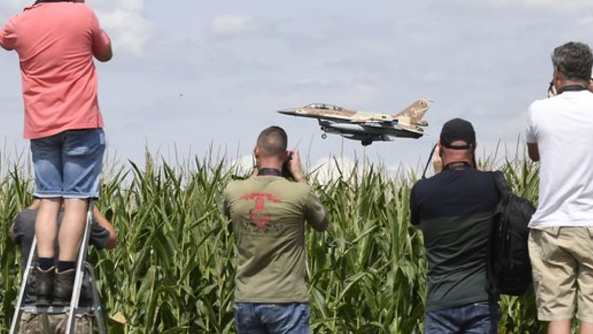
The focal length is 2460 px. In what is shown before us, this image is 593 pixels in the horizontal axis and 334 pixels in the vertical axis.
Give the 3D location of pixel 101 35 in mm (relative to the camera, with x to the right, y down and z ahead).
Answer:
(-1106, -743, 13938)

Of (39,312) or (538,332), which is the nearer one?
(39,312)

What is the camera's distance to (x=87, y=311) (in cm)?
1433

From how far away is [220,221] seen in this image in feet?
64.2

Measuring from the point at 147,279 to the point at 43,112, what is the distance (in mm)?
5273

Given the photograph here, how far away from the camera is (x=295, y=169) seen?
45.0 ft

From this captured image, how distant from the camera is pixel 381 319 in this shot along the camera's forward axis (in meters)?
18.6

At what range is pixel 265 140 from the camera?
13.4m

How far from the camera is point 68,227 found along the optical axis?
13587mm

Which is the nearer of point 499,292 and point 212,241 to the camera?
point 499,292

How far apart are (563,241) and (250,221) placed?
1.68 meters

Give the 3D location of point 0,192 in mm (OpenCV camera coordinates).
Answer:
(-2497, 215, 20748)

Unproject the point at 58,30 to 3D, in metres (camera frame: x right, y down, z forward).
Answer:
(-1.33, -0.76, 13.74)

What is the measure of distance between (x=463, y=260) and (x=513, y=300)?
19.8 feet

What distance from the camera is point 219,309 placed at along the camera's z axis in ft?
62.0

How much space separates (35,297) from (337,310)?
4.77 m

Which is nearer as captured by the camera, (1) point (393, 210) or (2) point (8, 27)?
(2) point (8, 27)

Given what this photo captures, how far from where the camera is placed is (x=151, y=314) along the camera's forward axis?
18.6 metres

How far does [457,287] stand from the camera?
12887 millimetres

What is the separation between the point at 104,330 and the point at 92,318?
201 millimetres

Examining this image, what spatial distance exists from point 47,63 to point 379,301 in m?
5.41
